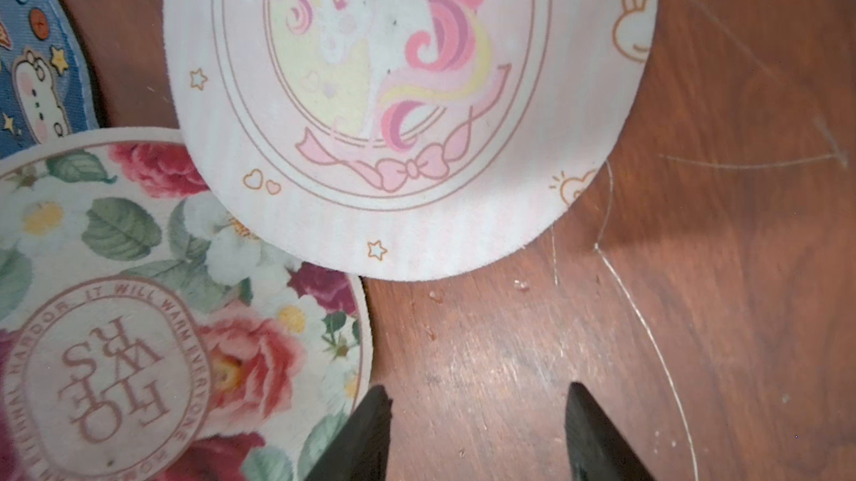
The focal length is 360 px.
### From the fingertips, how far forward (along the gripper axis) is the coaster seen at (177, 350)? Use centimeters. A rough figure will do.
It's 4 centimeters.

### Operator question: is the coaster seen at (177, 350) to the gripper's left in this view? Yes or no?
yes

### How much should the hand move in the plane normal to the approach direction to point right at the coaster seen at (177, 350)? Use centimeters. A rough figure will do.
Go 13 centimeters to the left and 3 centimeters down.

